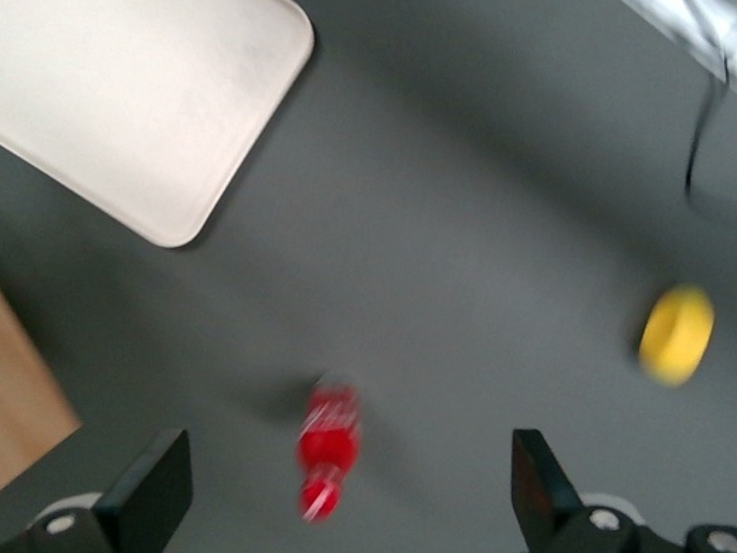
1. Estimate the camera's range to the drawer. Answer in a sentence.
No drawer in view, so I can't say.
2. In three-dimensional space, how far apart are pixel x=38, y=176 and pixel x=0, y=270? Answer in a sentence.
It's about 108 mm.
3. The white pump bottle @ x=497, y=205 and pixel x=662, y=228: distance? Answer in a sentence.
The camera can't see the white pump bottle from here.
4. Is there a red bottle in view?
Yes
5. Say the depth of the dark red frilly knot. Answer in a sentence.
I can't spot any dark red frilly knot.
